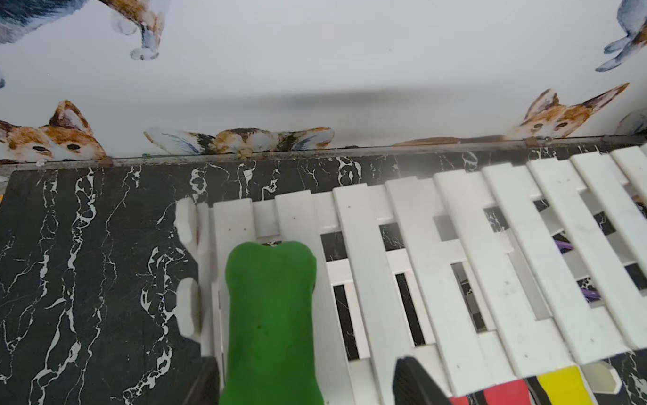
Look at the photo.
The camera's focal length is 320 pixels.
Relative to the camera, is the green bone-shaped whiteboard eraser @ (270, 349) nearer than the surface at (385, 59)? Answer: yes
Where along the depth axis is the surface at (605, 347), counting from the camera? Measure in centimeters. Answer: The camera is 15.4 cm from the surface at (605, 347).
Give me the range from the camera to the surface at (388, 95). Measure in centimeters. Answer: The camera is 45.6 cm from the surface at (388, 95).
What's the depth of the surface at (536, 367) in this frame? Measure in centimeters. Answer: 14.7 cm or so.
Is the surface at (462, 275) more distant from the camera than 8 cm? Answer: yes
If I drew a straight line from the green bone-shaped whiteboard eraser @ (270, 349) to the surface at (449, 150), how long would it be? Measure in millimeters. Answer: Straight line: 514 mm.
